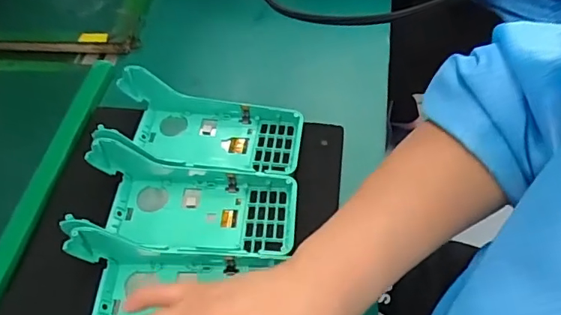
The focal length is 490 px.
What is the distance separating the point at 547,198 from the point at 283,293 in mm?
151

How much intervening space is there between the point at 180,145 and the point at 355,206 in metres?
0.195

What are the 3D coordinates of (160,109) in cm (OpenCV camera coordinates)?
(-11.8, -4.8, 48.2)

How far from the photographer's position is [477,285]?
274 mm

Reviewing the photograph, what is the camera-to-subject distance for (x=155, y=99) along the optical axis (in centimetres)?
47.1

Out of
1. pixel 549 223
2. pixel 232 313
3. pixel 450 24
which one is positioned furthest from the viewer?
pixel 450 24

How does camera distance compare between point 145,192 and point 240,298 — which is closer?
point 240,298

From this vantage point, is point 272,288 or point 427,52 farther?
point 427,52

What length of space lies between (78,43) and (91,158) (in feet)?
0.682

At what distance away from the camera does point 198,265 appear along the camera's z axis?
0.384 metres

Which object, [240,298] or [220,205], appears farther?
[220,205]

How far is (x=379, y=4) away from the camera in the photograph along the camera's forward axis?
2.584 feet

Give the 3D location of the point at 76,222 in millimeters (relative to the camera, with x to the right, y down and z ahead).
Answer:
(-145, 46, 350)

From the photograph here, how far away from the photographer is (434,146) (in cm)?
31.6

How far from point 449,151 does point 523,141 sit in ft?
0.137

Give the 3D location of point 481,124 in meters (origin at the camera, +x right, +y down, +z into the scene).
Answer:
(0.124, -0.020, 0.303)

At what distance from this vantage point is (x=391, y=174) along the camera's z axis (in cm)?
31.7

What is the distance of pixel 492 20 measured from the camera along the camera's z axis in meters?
0.786

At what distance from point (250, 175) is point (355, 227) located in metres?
0.136

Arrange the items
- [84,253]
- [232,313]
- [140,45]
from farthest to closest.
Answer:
[140,45]
[84,253]
[232,313]

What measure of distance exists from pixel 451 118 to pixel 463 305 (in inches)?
4.61

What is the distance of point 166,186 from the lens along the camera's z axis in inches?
16.93

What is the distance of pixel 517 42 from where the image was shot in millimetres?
313
